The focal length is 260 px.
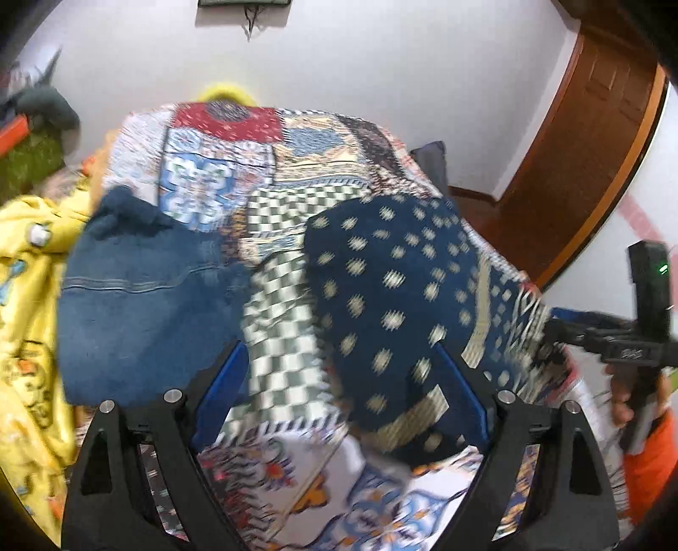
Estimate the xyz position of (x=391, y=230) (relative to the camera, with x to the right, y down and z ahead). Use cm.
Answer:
(3.9, -3.3, 19.3)

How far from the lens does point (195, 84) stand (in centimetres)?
80.7

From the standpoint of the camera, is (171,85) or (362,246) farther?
(171,85)

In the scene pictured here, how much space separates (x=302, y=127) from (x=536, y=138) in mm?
1947

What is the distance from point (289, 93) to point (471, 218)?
4.583 ft

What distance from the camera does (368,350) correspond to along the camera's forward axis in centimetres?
16.0

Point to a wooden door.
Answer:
(585, 140)

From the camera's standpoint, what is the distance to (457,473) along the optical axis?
14.9 cm

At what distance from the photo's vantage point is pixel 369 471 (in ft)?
0.50

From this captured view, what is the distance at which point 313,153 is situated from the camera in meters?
0.45

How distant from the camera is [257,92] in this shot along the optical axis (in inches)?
37.40

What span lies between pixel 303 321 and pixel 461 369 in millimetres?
158

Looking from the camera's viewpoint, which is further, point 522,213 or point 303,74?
point 522,213

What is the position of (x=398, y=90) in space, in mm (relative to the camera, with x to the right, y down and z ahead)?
(308, -961, 1102)

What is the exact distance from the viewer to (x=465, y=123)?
1.32m

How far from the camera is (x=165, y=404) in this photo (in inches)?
2.39

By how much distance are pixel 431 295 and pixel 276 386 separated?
13.7 cm

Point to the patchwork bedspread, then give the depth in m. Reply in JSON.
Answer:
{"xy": [220, 169], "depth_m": 0.377}

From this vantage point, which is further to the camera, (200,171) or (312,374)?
(200,171)
